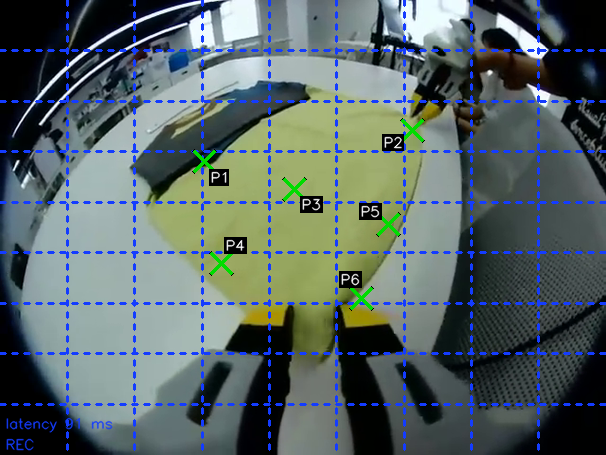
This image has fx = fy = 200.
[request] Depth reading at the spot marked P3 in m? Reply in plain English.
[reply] About 0.186 m.
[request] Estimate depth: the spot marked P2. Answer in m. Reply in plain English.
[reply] It's about 0.255 m away.
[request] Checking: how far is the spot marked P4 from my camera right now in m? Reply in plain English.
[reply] Depth: 0.144 m.
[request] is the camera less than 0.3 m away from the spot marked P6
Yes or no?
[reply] yes
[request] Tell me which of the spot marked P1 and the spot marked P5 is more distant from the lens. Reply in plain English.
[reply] Farther: the spot marked P1
